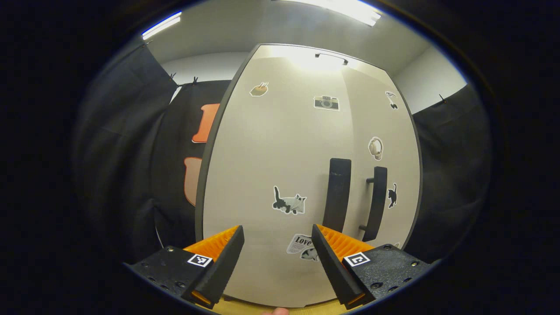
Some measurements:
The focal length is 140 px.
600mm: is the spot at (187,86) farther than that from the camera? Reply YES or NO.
YES
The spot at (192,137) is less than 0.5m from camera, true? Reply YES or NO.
NO
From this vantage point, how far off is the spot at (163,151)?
65.1cm
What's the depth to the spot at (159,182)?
62.0cm
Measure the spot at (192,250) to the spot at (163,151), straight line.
87.6cm
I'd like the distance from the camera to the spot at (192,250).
7.4cm
